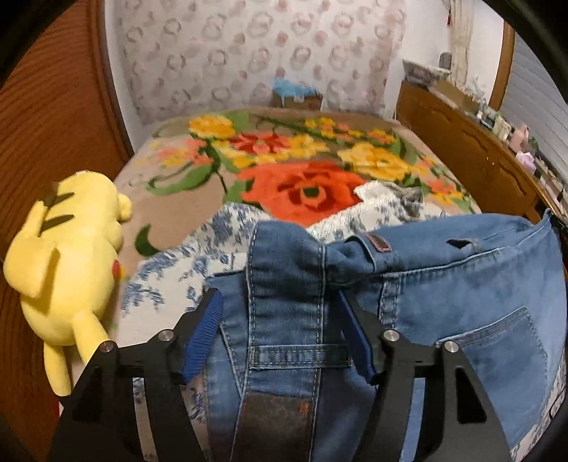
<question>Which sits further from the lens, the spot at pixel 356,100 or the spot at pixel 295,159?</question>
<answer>the spot at pixel 356,100</answer>
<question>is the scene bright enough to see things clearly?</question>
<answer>yeah, it's well lit</answer>
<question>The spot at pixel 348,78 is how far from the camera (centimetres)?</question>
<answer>about 132.6 cm</answer>
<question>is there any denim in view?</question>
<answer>yes, there is</answer>
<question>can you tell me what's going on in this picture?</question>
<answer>a black gripper is over a pair of blue jeans lying on floral fabric, with a yellow plush toy off to the left and wooden furniture around.</answer>
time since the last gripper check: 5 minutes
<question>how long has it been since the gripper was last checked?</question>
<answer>5 minutes</answer>
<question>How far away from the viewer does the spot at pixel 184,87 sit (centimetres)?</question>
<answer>about 124.2 cm</answer>
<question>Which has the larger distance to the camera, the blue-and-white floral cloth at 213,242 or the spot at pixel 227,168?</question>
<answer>the spot at pixel 227,168</answer>
